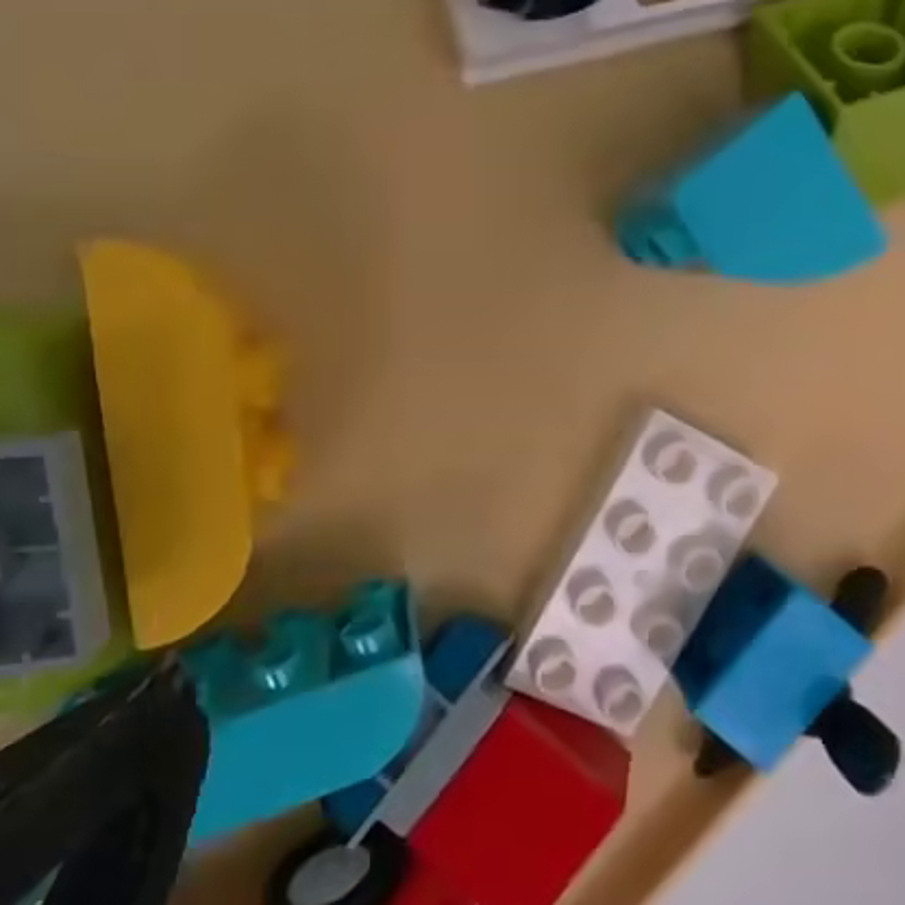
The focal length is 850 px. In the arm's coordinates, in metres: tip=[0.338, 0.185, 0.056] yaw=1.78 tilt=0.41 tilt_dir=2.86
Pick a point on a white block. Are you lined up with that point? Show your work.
White block: at (640, 571)
Going straight down, the gripper lands at: (485, 533)
Offset right in the picture ≈ 0.031 m
Offset up in the picture ≈ -0.008 m
Picture right, in the arm's axes = (cos(yaw), sin(yaw)) = (cos(1.78), sin(1.78)) = (-0.208, 0.978)
Picture up, in the arm's axes = (-sin(yaw), cos(yaw)) = (-0.978, -0.208)
Move = offset right · picture right + offset up · picture up = 0.031 · (-0.208, 0.978) + (-0.008) · (-0.978, -0.208) = (0.001, 0.032) m
Target = tip + move = (0.338, 0.185) + (0.001, 0.032) = (0.339, 0.217) m
Distance to move = √(0.001² + 0.032²) = 0.032 m
Lined up (within 0.02 m)? 0.032 ≥ 0.02, so no
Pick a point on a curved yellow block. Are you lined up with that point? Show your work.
Curved yellow block: at (177, 438)
Going straight down, the gripper lands at: (485, 533)
Offset right in the picture ≈ -0.051 m
Offset up in the picture ≈ 0.026 m
Picture right, in the arm's axes = (cos(yaw), sin(yaw)) = (cos(1.78), sin(1.78)) = (-0.208, 0.978)
Picture up, in the arm's axes = (-sin(yaw), cos(yaw)) = (-0.978, -0.208)
Move = offset right · picture right + offset up · picture up = -0.051 · (-0.208, 0.978) + 0.026 · (-0.978, -0.208) = (-0.015, -0.055) m
Target = tip + move = (0.338, 0.185) + (-0.015, -0.055) = (0.323, 0.130) m
Distance to move = √((-0.015)² + (-0.055)²) = 0.057 m
Lined up (within 0.02 m)? 0.057 ≥ 0.02, so no
